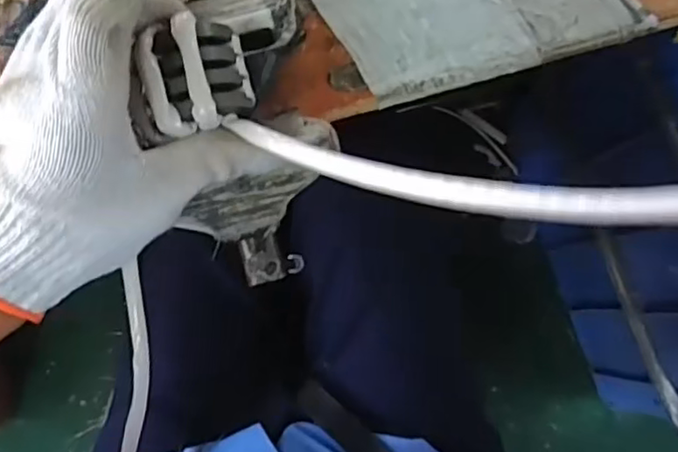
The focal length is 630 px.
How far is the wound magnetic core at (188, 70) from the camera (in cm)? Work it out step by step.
Edges: (184, 10), (184, 137)
Real size ~ 5.7 cm
Apparent size = 137 - 10 = 127 px
Distance = focal length * real size / apparent size = 630 * 5.7 / 127 = 28.3 cm
